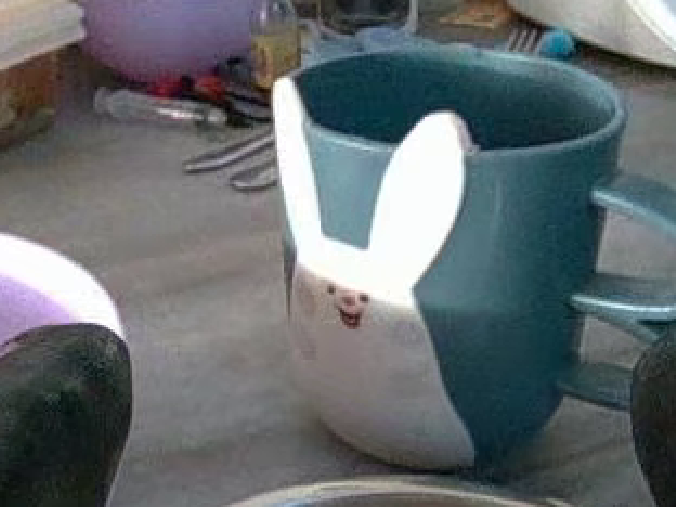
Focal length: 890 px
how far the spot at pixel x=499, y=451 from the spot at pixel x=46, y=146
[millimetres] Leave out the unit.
301
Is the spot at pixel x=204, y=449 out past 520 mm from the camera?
no
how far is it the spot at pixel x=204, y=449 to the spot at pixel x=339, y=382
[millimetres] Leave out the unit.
46
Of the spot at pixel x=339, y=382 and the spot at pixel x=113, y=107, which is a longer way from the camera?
spot at pixel x=113, y=107
